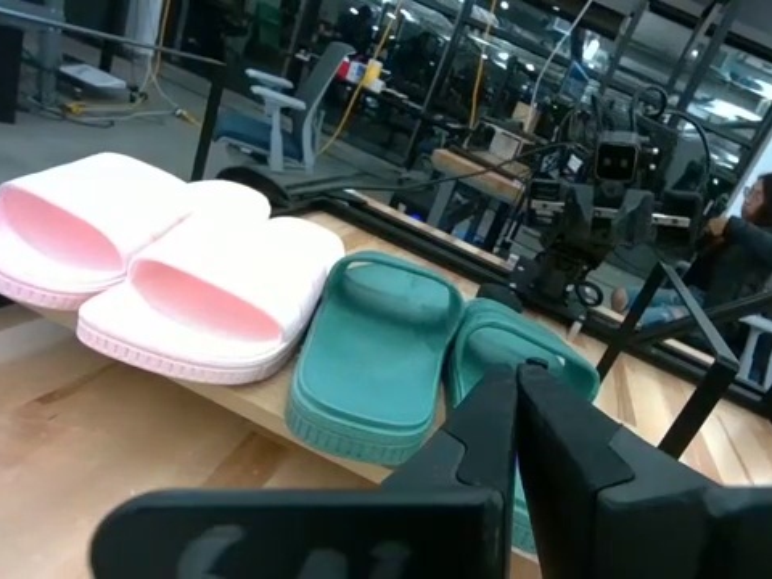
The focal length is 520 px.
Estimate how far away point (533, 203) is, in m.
0.609
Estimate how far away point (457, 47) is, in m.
3.222
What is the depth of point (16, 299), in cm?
27.0
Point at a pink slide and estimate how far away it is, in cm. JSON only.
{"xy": [203, 319], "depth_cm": 28.9}
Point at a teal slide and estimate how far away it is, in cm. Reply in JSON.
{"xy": [388, 316], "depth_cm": 34.2}
